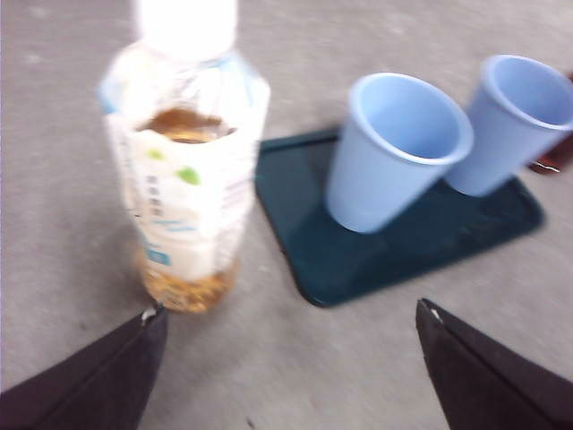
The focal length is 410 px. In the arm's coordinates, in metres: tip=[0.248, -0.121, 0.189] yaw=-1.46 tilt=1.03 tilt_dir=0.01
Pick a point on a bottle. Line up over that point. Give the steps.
Bottle: pixel (183, 100)
Going straight down, the gripper lands at: (248, 428)
Offset right in the picture ~ -0.044 m
Offset up in the picture ~ 0.069 m
Picture right, in the arm's axes = (cos(yaw), sin(yaw)) = (cos(-1.46), sin(-1.46)) = (0.111, -0.994)
Picture up, in the arm's axes = (-sin(yaw), cos(yaw)) = (0.994, 0.111)
Move = offset right * picture right + offset up * picture up = -0.044 * (0.111, -0.994) + 0.069 * (0.994, 0.111) = (0.064, 0.051) m
Target = tip + move = (0.248, -0.121) + (0.064, 0.051) = (0.312, -0.070) m
Length of the move = sqrt(0.064**2 + 0.051**2) = 0.082 m
Lined up before the move (within 0.02 m)? 0.082 >= 0.02, so no
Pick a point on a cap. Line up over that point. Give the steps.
Cap: pixel (188, 30)
Going straight down, the gripper lands at: (248, 428)
Offset right in the picture ~ -0.042 m
Offset up in the picture ~ 0.072 m
Picture right, in the arm's axes = (cos(yaw), sin(yaw)) = (cos(-1.46), sin(-1.46)) = (0.111, -0.994)
Picture up, in the arm's axes = (-sin(yaw), cos(yaw)) = (0.994, 0.111)
Move = offset right * picture right + offset up * picture up = -0.042 * (0.111, -0.994) + 0.072 * (0.994, 0.111) = (0.067, 0.050) m
Target = tip + move = (0.248, -0.121) + (0.067, 0.050) = (0.315, -0.071) m
Length of the move = sqrt(0.067**2 + 0.050**2) = 0.084 m
Lined up before the move (within 0.02 m)? 0.084 >= 0.02, so no
